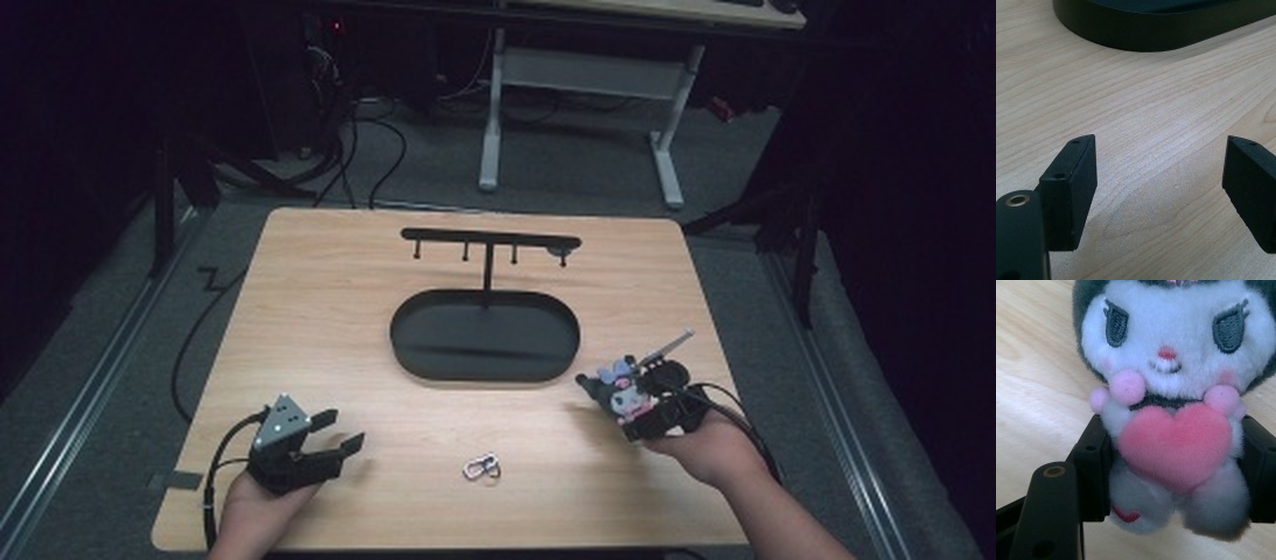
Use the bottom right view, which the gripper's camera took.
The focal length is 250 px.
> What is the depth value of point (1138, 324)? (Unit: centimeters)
7.3
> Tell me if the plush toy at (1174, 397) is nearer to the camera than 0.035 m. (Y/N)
N
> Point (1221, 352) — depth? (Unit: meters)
0.073
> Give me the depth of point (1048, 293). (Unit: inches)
5.7
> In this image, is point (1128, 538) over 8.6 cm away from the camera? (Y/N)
Y
